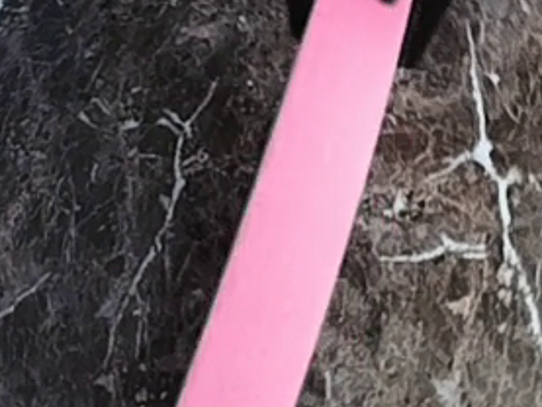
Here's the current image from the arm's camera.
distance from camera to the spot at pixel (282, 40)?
50.8 centimeters

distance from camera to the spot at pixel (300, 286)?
12.4 centimeters

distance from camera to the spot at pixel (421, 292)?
42.0 centimeters

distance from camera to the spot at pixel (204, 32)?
52.8 centimeters

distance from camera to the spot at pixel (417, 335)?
41.2 centimeters

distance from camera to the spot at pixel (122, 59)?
54.1 centimeters

